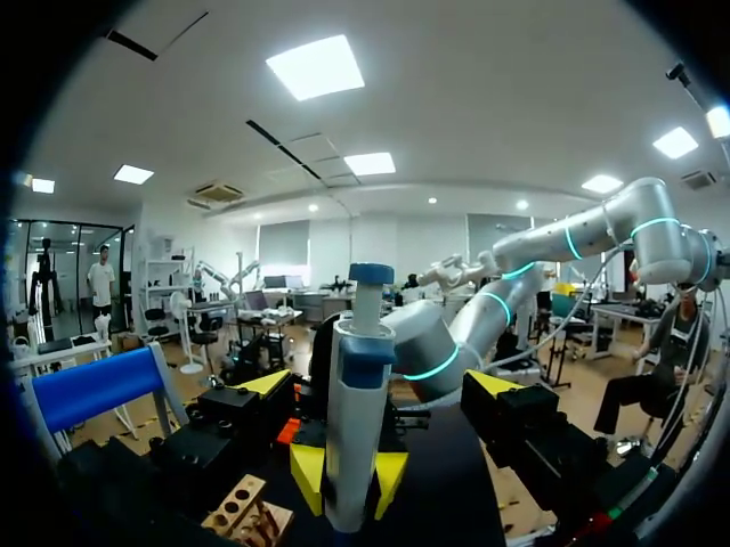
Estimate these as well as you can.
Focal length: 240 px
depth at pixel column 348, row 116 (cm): 188.0
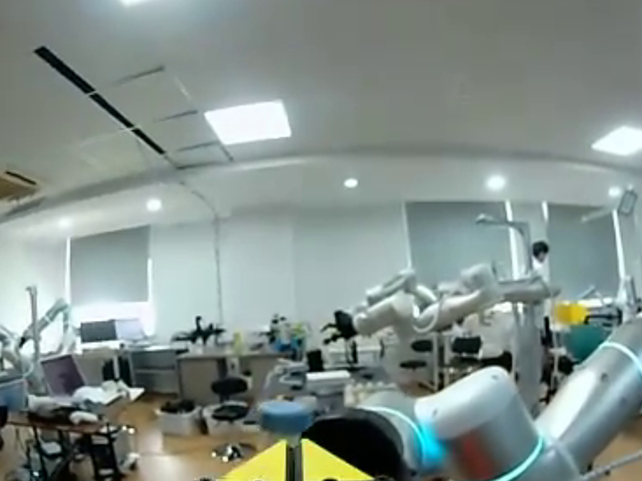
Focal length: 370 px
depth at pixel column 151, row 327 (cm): 452.0
